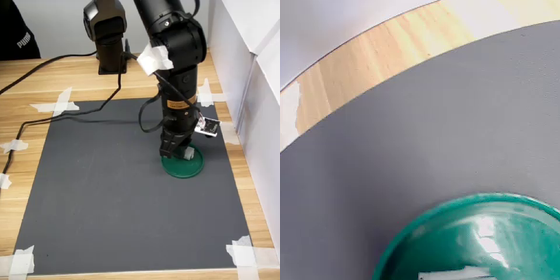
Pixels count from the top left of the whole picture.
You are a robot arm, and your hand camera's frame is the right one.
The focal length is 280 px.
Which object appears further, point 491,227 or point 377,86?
point 377,86

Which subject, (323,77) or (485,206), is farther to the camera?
(323,77)

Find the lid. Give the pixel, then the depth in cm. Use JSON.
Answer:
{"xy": [532, 235], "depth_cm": 8.0}

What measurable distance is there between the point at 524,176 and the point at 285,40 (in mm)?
110

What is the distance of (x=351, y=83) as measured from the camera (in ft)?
0.346

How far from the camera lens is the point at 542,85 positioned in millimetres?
94

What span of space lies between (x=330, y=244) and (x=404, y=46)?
0.279 feet

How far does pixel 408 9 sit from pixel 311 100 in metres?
0.060

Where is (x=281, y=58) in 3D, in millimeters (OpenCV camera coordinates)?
(-64, -39, 90)

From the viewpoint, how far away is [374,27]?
11.1 centimetres

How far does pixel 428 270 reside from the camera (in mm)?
83

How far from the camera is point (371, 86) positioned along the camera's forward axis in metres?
0.104

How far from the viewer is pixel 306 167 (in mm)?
101

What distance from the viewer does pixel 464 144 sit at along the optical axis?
94 mm

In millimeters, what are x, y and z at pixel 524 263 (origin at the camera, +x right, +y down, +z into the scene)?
(35, 41, 79)

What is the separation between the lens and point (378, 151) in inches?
3.83

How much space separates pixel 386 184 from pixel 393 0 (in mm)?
78
